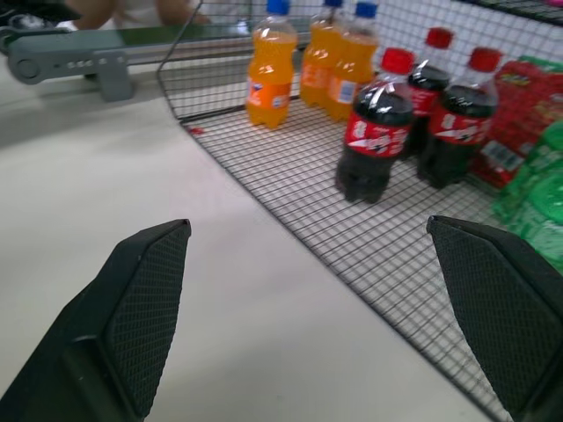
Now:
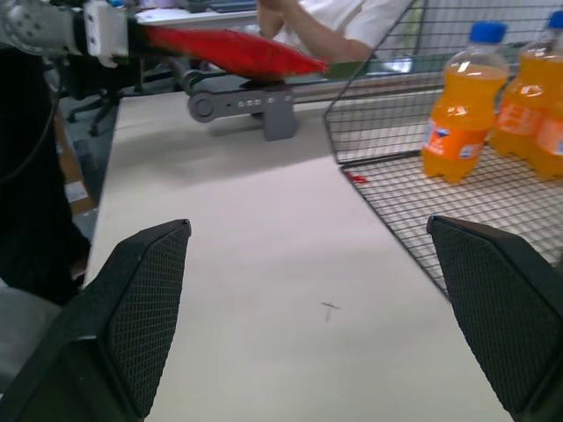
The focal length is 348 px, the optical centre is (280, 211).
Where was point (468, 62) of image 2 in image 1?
[268, 29]
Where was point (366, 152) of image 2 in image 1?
[200, 108]
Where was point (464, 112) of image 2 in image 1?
[271, 69]
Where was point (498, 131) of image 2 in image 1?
[303, 86]
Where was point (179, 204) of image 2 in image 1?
[19, 168]
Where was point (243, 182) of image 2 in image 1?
[86, 142]
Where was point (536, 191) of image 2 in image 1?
[329, 130]
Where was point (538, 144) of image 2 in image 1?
[329, 95]
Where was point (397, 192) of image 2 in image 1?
[229, 139]
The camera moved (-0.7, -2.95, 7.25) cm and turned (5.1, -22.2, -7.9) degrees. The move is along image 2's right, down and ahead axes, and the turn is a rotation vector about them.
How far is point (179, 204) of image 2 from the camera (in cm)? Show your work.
In image 1: (19, 168)
Lens distortion: too large to triangulate
Depth ≈ 37.2 cm
